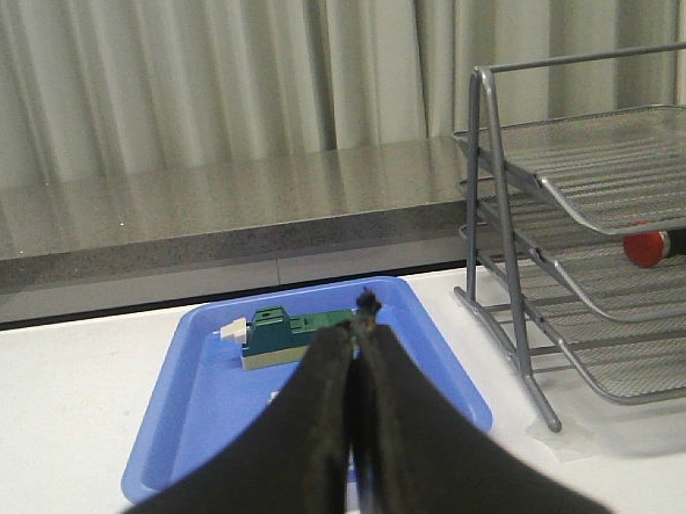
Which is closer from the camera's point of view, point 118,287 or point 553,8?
point 118,287

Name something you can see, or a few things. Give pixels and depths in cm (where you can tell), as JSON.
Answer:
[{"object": "tray", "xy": [201, 385], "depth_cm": 55.3}, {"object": "rack", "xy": [606, 246]}]

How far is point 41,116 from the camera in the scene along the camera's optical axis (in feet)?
4.063

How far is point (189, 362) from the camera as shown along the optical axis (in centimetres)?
57.4

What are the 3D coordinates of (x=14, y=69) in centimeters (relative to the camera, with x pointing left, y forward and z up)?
(70.1, 121.9, 40.2)

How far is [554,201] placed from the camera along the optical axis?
387 millimetres

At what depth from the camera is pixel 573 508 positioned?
0.203 feet

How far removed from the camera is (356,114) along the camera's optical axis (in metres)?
1.257

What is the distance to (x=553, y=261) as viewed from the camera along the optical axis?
401 mm

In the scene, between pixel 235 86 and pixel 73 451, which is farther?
pixel 235 86

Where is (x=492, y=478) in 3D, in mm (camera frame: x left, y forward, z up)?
(-17, 67, -26)

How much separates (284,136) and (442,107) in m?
0.358

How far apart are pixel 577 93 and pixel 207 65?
2.725 ft

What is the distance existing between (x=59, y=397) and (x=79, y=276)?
0.671 ft

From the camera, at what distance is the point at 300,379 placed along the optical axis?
9.6 centimetres

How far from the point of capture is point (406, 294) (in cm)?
62.6

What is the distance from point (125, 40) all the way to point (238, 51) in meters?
0.239

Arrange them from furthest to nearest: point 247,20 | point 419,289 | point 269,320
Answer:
point 247,20 > point 419,289 > point 269,320
